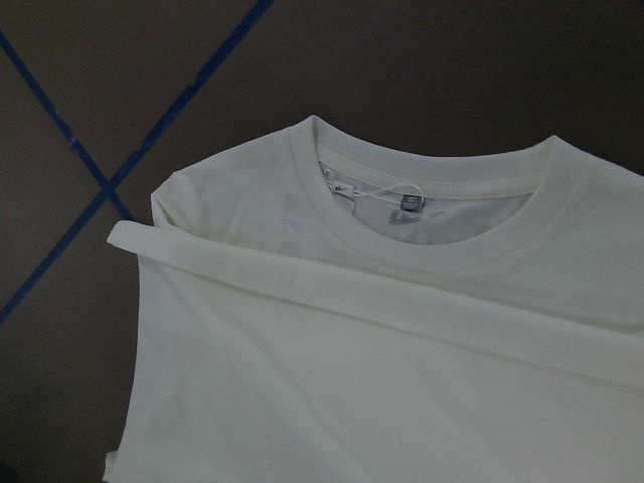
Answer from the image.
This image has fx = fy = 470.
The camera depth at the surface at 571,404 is 310 mm.
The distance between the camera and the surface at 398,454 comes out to 357 mm.
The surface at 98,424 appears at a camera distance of 471 mm.
